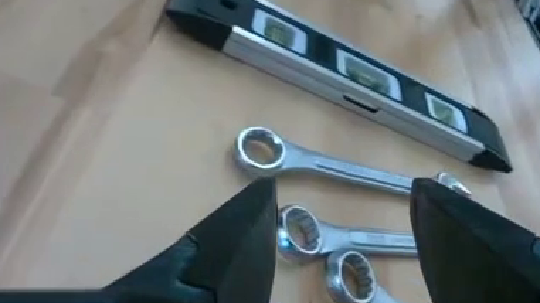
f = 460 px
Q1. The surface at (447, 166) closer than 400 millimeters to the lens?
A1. yes

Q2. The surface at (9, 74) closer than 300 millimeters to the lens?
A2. yes

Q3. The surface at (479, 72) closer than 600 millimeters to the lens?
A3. yes

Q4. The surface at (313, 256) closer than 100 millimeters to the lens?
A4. no

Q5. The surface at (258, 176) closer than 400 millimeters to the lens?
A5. yes

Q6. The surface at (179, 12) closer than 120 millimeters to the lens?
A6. no

